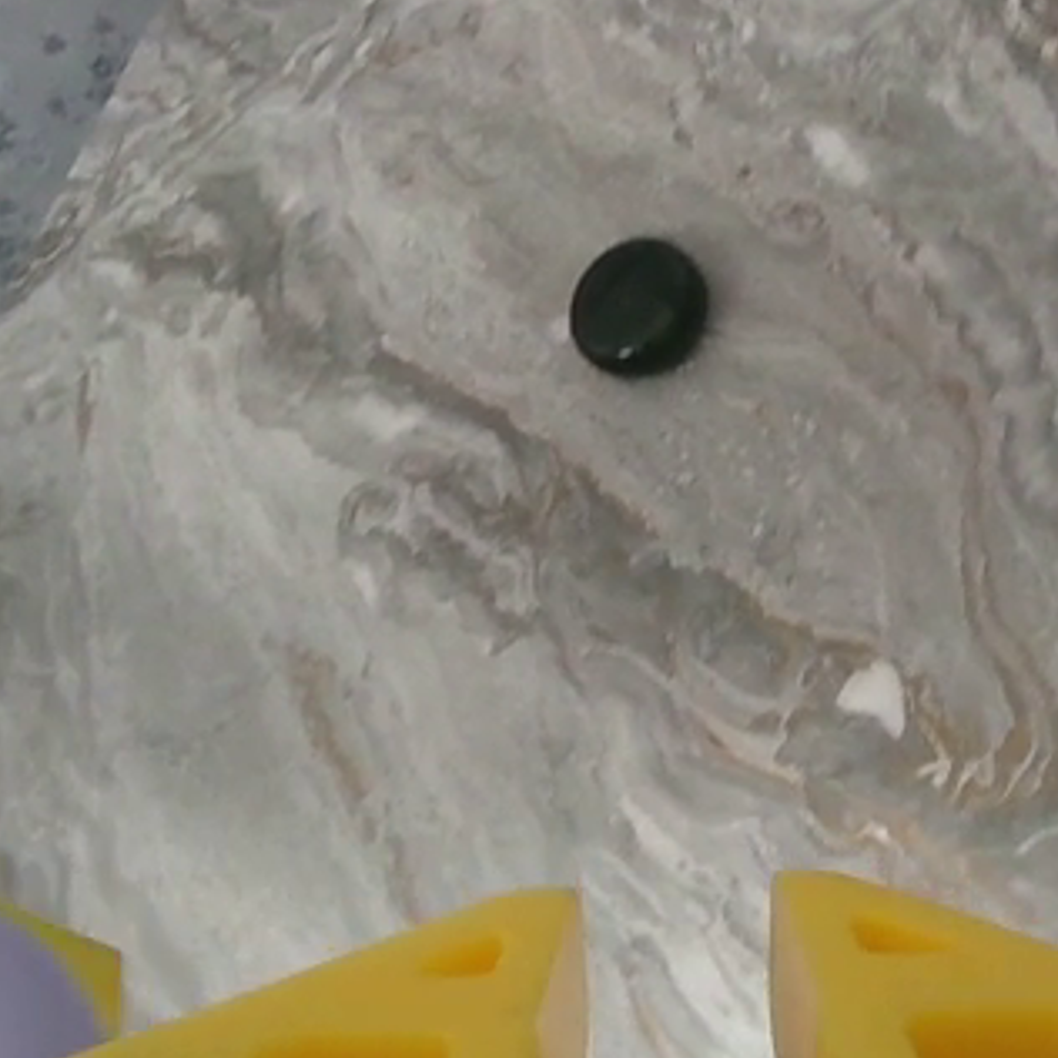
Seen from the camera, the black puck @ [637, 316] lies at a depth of 43 centimeters.
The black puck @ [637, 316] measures 5 centimeters across.
